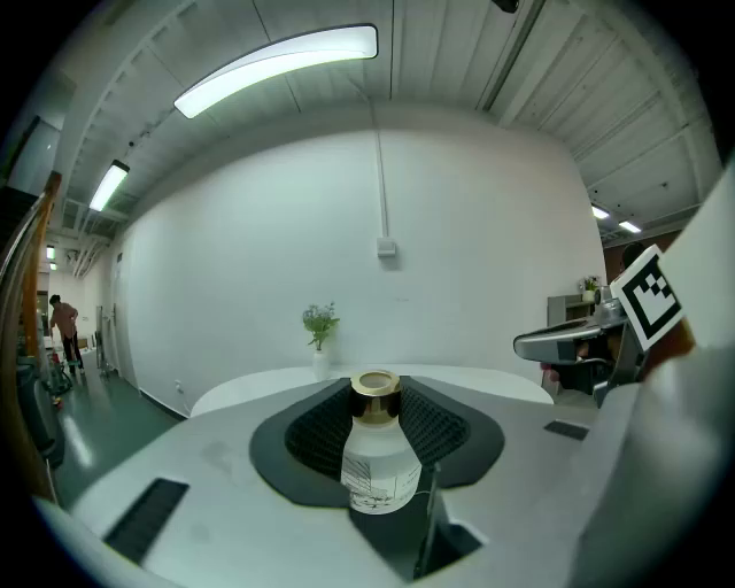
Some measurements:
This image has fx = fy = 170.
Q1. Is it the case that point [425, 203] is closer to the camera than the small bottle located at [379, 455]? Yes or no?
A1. No.

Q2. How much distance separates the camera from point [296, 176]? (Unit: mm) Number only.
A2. 893

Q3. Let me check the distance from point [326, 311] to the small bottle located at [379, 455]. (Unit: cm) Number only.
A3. 52.2

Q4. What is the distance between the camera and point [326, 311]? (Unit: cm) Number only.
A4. 69.0

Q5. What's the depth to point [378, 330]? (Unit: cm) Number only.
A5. 82.6

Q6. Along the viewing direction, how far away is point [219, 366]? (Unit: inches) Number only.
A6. 34.3

